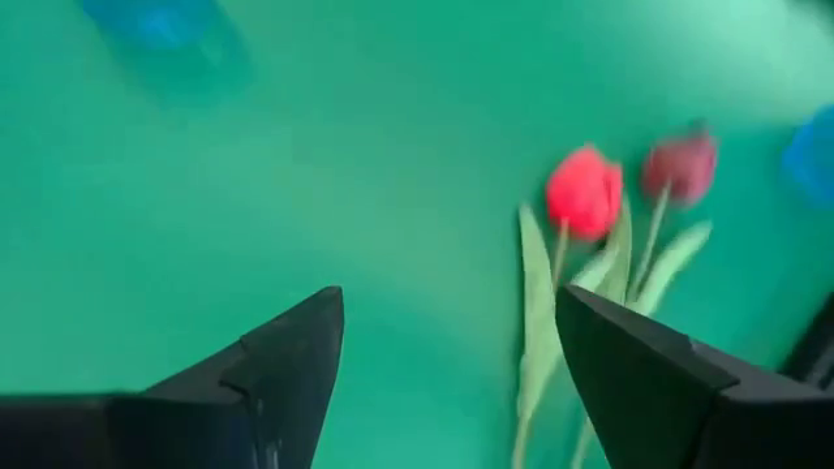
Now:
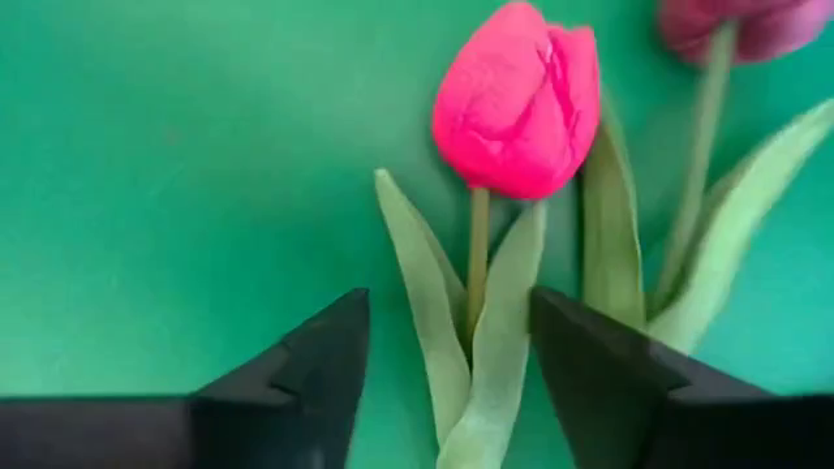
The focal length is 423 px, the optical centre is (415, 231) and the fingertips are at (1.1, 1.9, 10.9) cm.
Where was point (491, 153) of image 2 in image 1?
[575, 206]
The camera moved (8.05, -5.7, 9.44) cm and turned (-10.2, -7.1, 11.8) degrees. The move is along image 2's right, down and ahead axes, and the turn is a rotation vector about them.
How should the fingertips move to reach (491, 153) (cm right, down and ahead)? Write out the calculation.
Match in image 1: (575, 206)
Lens distortion: small
Corrected for the turn = (575, 206) rotated by (10.2, 7.1, -11.8) degrees = (627, 84)
Parallax in x = 627 − 491 = 136 px
Pixels from centre = 627 − 415 = 212 px
Depth = (focal length × move right − pixels from centre × move ahead) ÷ parallax = (423 × 8.05 − 212 × 9.44) ÷ 136 = (3405.15 − 2001.28) ÷ 136 = 1403.87 ÷ 136 = 10.3 cm
Right of the camera = (x − centre x) × depth ÷ focal length = (491 − 415) × 10.3 ÷ 423 = 1.9 cm
Down from the camera = (y − centre y) × depth ÷ focal length = (153 − 231) × 10.3 ÷ 423 = -1.9 cm
Offset = (right, down, depth) − fingertips = (1.9, -1.9, 10.3) − (1.1, 1.9, 10.9) = (0.8, -3.8, -0.6) cm
Between the fingers? no
